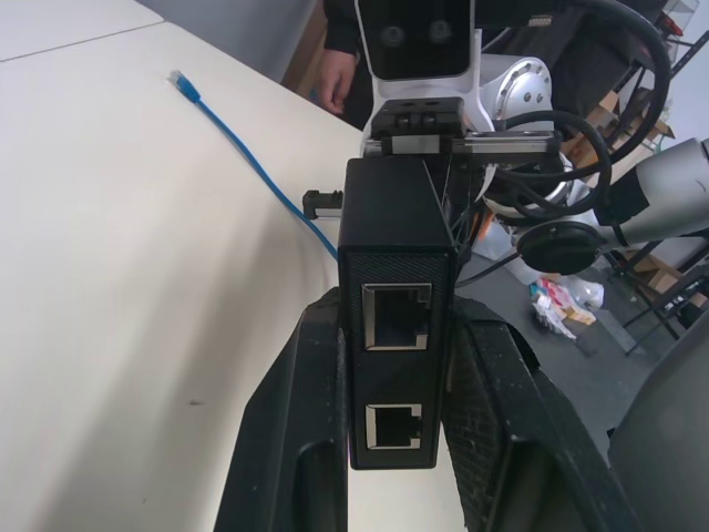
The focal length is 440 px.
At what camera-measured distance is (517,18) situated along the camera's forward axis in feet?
0.502

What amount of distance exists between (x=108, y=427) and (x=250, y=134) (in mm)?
317

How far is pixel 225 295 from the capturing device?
25.7 cm

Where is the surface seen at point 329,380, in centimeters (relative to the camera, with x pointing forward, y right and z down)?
(6.5, -0.4, 1.7)

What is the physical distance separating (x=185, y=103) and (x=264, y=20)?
0.615 m

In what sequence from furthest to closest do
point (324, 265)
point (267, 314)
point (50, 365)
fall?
point (324, 265) > point (267, 314) > point (50, 365)

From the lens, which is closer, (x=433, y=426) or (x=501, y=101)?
(x=433, y=426)

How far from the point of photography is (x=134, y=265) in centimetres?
23.8

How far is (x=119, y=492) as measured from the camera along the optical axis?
16.0 centimetres

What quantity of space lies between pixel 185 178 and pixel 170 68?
19.5cm

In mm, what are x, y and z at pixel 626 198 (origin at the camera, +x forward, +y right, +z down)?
(293, 184, -47)

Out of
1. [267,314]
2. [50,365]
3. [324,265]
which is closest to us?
[50,365]

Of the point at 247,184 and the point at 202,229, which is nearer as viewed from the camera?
the point at 202,229

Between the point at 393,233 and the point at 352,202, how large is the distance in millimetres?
16

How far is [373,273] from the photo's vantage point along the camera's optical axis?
7.6 centimetres

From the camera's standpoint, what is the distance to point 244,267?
0.927ft

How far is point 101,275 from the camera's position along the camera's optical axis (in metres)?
0.223

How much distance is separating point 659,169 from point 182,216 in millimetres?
315

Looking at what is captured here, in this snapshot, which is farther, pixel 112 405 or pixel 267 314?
pixel 267 314

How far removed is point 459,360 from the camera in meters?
0.075

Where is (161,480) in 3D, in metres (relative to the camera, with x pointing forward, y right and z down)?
(0.170, -0.076, 0.084)

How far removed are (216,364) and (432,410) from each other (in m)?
0.161

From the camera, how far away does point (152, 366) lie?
0.202m
